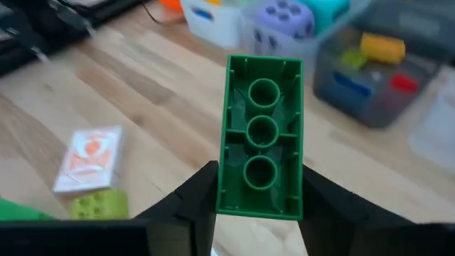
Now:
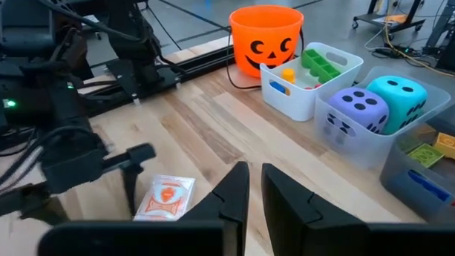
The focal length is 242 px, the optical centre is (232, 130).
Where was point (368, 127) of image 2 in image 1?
[294, 37]
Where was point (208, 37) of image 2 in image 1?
out of view
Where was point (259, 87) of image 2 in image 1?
[183, 18]
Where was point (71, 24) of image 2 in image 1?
moved
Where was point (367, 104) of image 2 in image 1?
[291, 14]
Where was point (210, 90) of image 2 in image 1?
[130, 31]
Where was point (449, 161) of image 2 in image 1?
[373, 61]
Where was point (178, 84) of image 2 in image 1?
[91, 30]
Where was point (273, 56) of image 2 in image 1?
out of view
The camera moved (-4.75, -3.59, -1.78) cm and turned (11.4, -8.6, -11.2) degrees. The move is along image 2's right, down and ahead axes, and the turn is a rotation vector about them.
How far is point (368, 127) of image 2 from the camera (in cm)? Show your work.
Same point in image 1: (294, 37)
Lens distortion: small
Without the rotation = (294, 37) rotated by (-11.4, 8.6, 11.2) degrees = (343, 102)
Disparity in x = 343 - 368 = -25 px
Pixels from centre = 343 - 232 = 111 px
Depth = (focal length × move right - pixels from centre × move ahead) / disparity = (242 × (-4.75) - 111 × (-1.78)) / (-25) = (-1149.5 - (-197.58)) / (-25) = -951.92 / (-25) = 38.1 cm
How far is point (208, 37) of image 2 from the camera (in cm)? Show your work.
Same point in image 1: out of view, so can't triangulate
Depth by eye ≈ 311.8 cm
